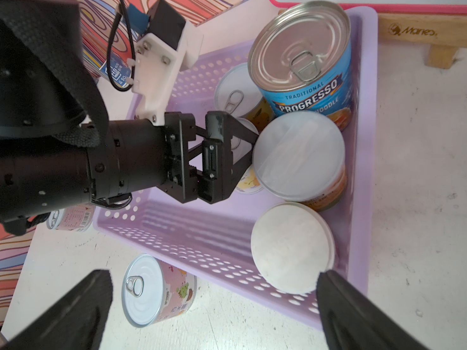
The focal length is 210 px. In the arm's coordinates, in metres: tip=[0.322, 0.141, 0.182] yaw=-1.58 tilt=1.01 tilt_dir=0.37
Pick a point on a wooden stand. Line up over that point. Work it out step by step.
Wooden stand: at (430, 35)
Spot straight below the gripper: (281, 277)
Error right in the picture ≈ 0.153 m
Error up in the picture ≈ 0.183 m
Picture right, in the arm's axes = (cos(yaw), sin(yaw)) = (cos(-1.58), sin(-1.58)) = (-0.009, -1.000)
Picture up, in the arm's axes = (-sin(yaw), cos(yaw)) = (1.000, -0.009)
Move = error right × picture right + error up × picture up = 0.153 × (-0.009, -1.000) + 0.183 × (1.000, -0.009) = (0.182, -0.155) m
New position = tip + move = (0.322, 0.141) + (0.182, -0.155) = (0.504, -0.014) m
Length of the move = √(0.182² + (-0.155)²) = 0.239 m
Lined up to begin with (within 0.02 m)? 0.239 ≥ 0.02, so no
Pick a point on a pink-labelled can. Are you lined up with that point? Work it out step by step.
Pink-labelled can: at (154, 291)
Spot straight below the gripper: (281, 277)
Error right in the picture ≈ -0.159 m
Error up in the picture ≈ -0.018 m
Picture right, in the arm's axes = (cos(yaw), sin(yaw)) = (cos(-1.58), sin(-1.58)) = (-0.009, -1.000)
Picture up, in the arm's axes = (-sin(yaw), cos(yaw)) = (1.000, -0.009)
Move = error right × picture right + error up × picture up = -0.159 × (-0.009, -1.000) + (-0.018) × (1.000, -0.009) = (-0.017, 0.159) m
New position = tip + move = (0.322, 0.141) + (-0.017, 0.159) = (0.305, 0.300) m
Length of the move = √((-0.017)² + 0.159²) = 0.160 m
Lined up (within 0.02 m)? 0.160 ≥ 0.02, so no
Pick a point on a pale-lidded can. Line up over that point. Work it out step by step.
Pale-lidded can: at (292, 245)
Spot straight below the gripper: (281, 277)
Error right in the picture ≈ 0.013 m
Error up in the picture ≈ 0.022 m
Picture right, in the arm's axes = (cos(yaw), sin(yaw)) = (cos(-1.58), sin(-1.58)) = (-0.009, -1.000)
Picture up, in the arm's axes = (-sin(yaw), cos(yaw)) = (1.000, -0.009)
Move = error right × picture right + error up × picture up = 0.013 × (-0.009, -1.000) + 0.022 × (1.000, -0.009) = (0.022, -0.013) m
New position = tip + move = (0.322, 0.141) + (0.022, -0.013) = (0.344, 0.128) m
Length of the move = √(0.022² + (-0.013)²) = 0.026 m
Lined up to begin with (within 0.02 m)? 0.026 ≥ 0.02, so no
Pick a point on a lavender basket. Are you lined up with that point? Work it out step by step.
Lavender basket: at (186, 235)
Spot straight below the gripper: (281, 277)
Error right in the picture ≈ -0.161 m
Error up in the picture ≈ 0.049 m
Picture right, in the arm's axes = (cos(yaw), sin(yaw)) = (cos(-1.58), sin(-1.58)) = (-0.009, -1.000)
Picture up, in the arm's axes = (-sin(yaw), cos(yaw)) = (1.000, -0.009)
Move = error right × picture right + error up × picture up = -0.161 × (-0.009, -1.000) + 0.049 × (1.000, -0.009) = (0.050, 0.161) m
New position = tip + move = (0.322, 0.141) + (0.050, 0.161) = (0.372, 0.302) m
Length of the move = √(0.050² + 0.161²) = 0.169 m
Lined up (within 0.02 m)? 0.169 ≥ 0.02, so no
